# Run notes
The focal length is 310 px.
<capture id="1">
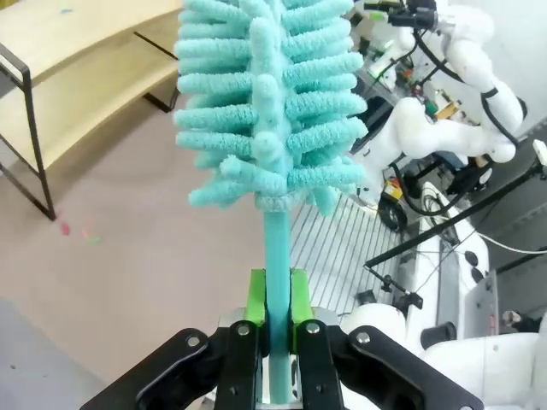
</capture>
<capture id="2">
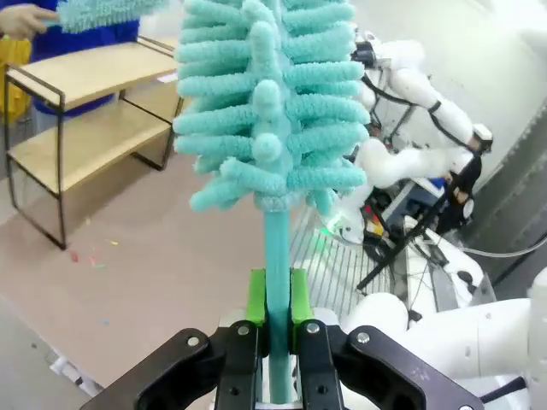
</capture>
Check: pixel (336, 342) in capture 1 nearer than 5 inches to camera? yes
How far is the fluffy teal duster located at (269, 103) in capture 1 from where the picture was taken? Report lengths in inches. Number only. 3.7
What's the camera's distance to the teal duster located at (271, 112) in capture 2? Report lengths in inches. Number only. 3.7
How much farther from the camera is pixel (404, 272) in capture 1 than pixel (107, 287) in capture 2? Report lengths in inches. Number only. 19.1
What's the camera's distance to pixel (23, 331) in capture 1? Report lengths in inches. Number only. 15.1
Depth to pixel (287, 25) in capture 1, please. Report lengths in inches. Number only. 3.8
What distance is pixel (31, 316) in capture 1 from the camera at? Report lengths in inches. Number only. 15.8
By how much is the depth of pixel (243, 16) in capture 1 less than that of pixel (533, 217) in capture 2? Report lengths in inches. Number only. 96.1
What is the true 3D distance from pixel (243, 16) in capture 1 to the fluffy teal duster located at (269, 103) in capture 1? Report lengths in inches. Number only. 1.4
